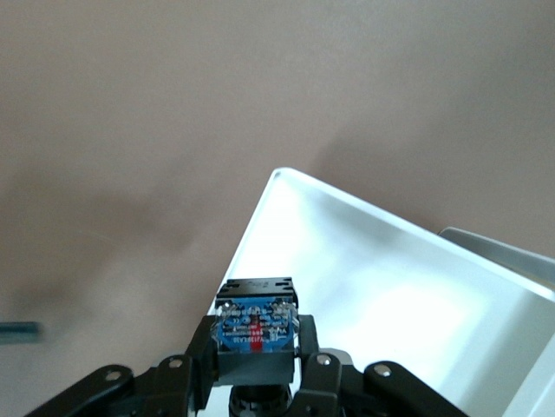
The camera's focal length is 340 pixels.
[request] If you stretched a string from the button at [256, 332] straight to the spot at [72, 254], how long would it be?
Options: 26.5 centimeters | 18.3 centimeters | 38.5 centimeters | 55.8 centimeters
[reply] 26.5 centimeters
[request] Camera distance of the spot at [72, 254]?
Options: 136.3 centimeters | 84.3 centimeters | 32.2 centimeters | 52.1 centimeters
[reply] 32.2 centimeters
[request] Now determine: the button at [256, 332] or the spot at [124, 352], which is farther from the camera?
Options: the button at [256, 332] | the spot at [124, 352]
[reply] the spot at [124, 352]
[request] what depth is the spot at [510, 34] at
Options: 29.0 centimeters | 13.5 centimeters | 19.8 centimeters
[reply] 29.0 centimeters
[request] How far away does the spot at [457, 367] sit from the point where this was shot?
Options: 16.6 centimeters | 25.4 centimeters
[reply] 25.4 centimeters
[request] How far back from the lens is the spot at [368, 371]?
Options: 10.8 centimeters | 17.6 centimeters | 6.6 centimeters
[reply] 10.8 centimeters
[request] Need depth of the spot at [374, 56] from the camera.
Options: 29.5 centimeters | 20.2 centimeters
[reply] 29.5 centimeters
